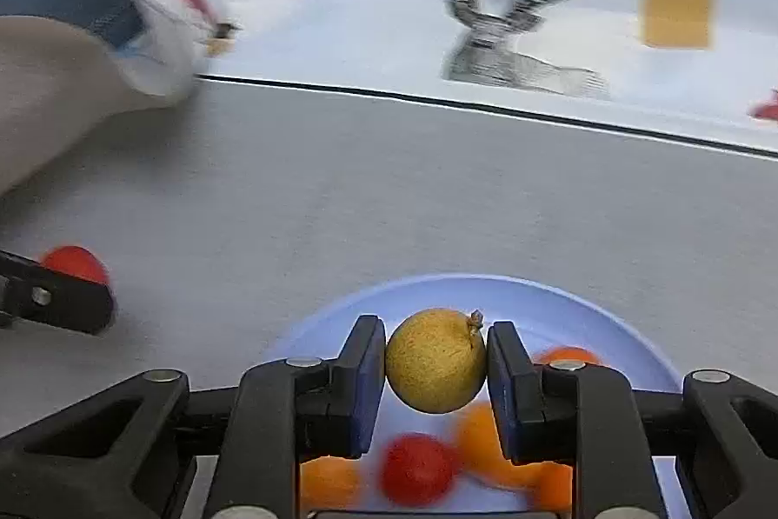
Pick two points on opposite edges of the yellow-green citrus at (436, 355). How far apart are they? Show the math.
Actual size ≈ 2.2 cm
Edges: (436, 309), (436, 414)
Apparent size = 414 - 309 = 105 px
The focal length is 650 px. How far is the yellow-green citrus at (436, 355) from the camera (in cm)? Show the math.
Distance from the camera = focal length * actual size / apparent size = 650 * 2.2 / 105 = 13.6 cm
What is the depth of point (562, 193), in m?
0.384
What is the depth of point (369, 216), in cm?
36.9
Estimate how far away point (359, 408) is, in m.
0.097
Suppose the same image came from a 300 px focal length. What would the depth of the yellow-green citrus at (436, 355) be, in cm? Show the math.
Distance from the camera = focal length * actual size / apparent size = 300 * 2.2 / 105 = 6.3 cm
